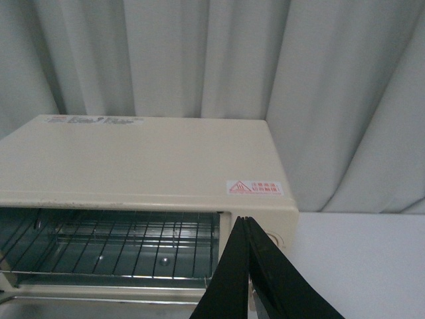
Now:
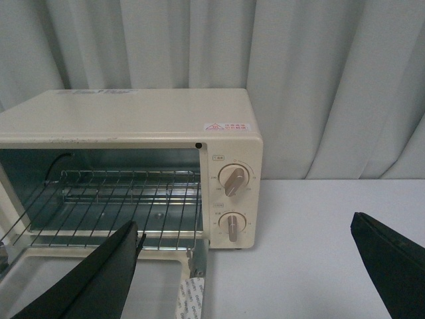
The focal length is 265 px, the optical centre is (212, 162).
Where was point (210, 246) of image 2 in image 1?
hidden
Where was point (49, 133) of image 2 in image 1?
[39, 192]
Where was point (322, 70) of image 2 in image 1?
[353, 103]
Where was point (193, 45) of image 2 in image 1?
[210, 72]
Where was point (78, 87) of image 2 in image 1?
[74, 109]
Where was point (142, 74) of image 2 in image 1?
[149, 100]
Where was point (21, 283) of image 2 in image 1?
out of view
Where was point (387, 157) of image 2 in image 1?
[413, 194]
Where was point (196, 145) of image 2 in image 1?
[218, 212]
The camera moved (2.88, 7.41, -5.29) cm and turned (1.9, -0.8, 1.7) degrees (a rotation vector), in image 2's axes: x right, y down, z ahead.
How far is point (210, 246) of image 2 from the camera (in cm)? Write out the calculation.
Match in image 1: hidden, so can't triangulate
Depth by eye ~ 37.6 cm
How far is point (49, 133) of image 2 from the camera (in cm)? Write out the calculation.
Match in image 1: (39, 192)
Lens distortion: small
Corrected for the turn = (39, 192) rotated by (-1.9, 0.8, -1.7) degrees = (45, 206)
Shift in y = 206 - 133 = 73 px
Pixels from centre = 206 - 162 = 44 px
Depth = (focal length * move down - pixels from centre * move ahead) / shift = (265 * 7.41 - 44 * (-5.29)) / 73 = (1963.65 - (-232.76)) / 73 = 2196.41 / 73 = 30.1 cm
